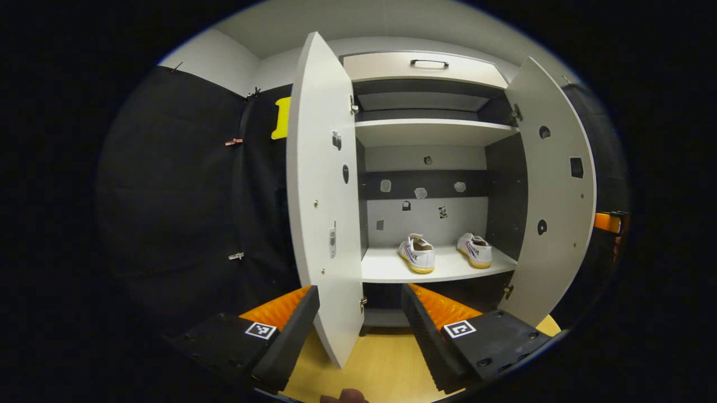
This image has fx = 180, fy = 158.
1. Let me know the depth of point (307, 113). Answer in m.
0.177 m
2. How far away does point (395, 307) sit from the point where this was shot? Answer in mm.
502 mm
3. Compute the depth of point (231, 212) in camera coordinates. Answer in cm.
79.7 cm
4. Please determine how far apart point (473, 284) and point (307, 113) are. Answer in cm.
80.9 cm
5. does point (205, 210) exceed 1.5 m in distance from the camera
no
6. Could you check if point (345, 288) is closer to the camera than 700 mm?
yes
